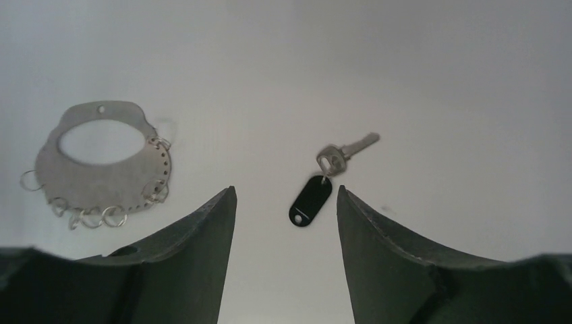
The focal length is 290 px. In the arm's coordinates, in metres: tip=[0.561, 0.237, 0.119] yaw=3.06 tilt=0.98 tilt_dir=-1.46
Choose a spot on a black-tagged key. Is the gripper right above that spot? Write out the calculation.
Black-tagged key: at (310, 200)
Going straight down, the gripper lands at: (318, 189)
Gap right in the image ~ -0.006 m
Gap up in the image ~ -0.010 m
Image right, in the arm's axes = (cos(yaw), sin(yaw)) = (cos(3.06), sin(3.06)) = (-0.997, 0.082)
Image up, in the arm's axes = (-sin(yaw), cos(yaw)) = (-0.082, -0.997)
Move = gap right * image right + gap up * image up = -0.006 * (-0.997, 0.082) + (-0.010) * (-0.082, -0.997) = (0.007, 0.009) m
Target = tip + move = (0.561, 0.237) + (0.007, 0.009) = (0.568, 0.246) m
Length of the move = sqrt(0.007**2 + 0.009**2) = 0.011 m
Lined up (within 0.02 m)? 0.011 < 0.02, so yes
